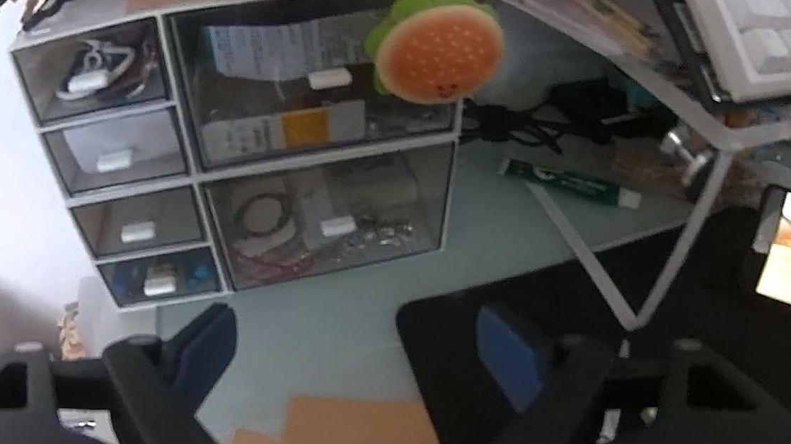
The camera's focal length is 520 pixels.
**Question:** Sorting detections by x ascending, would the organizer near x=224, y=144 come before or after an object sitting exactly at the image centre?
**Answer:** before

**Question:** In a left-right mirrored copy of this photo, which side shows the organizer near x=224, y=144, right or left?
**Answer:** right

